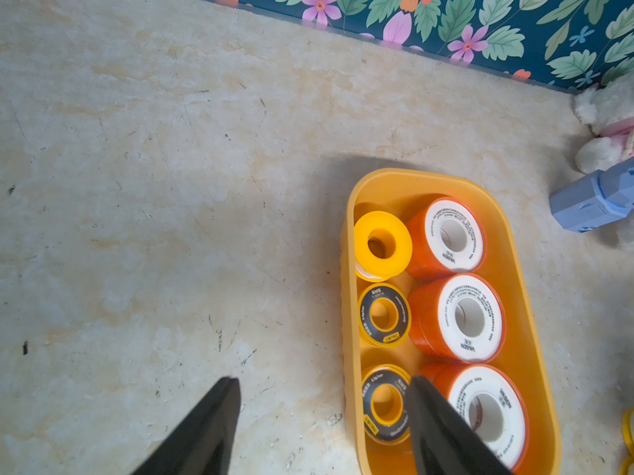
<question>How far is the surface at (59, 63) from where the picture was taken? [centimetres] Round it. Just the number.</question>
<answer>29</answer>
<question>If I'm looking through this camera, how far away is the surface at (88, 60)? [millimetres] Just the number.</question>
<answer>295</answer>
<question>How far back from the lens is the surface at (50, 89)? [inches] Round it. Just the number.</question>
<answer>11</answer>
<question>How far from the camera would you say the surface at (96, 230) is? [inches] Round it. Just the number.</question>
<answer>10</answer>
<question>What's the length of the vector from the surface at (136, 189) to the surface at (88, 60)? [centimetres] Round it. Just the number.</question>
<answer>16</answer>
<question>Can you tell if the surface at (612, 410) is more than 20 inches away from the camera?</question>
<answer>no</answer>
